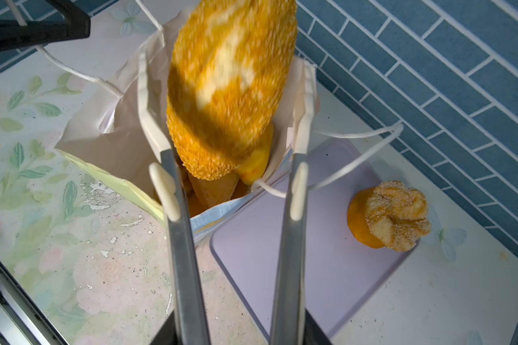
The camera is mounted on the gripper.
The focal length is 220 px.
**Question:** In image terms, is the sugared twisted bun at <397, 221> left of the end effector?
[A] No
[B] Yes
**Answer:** A

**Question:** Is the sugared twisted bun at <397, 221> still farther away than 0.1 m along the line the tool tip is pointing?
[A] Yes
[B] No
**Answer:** A

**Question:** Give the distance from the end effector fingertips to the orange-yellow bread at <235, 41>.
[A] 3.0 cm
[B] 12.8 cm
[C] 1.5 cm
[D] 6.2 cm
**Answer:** B

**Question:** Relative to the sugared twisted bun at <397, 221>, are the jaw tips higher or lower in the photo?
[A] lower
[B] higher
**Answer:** A

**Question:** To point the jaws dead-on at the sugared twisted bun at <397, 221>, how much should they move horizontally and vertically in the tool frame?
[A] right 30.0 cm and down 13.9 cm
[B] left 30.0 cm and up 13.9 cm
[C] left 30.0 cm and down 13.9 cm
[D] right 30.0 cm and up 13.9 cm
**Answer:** A

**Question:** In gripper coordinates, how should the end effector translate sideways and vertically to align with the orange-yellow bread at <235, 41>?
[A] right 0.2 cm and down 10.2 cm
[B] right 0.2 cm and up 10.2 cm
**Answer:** B

